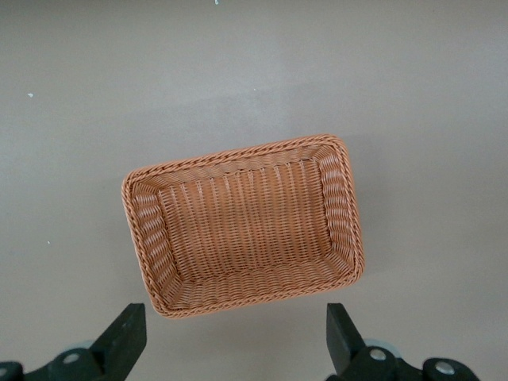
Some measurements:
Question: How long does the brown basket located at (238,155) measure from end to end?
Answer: ~32.3 centimetres

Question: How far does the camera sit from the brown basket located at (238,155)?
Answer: ~42.4 centimetres

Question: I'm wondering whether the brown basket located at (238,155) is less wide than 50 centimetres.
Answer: Yes

